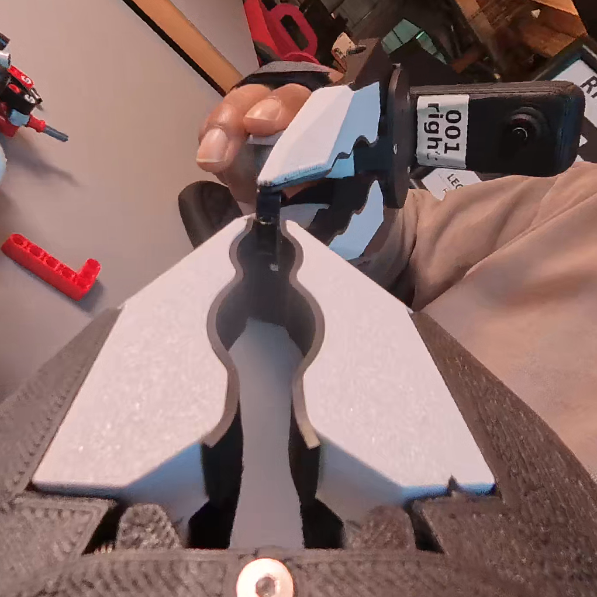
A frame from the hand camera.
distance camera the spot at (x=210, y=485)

Around 7.3 cm

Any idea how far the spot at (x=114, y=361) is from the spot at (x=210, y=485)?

Around 2.8 cm

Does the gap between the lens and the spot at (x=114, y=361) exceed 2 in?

Yes

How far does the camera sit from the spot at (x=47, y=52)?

Around 31.4 cm

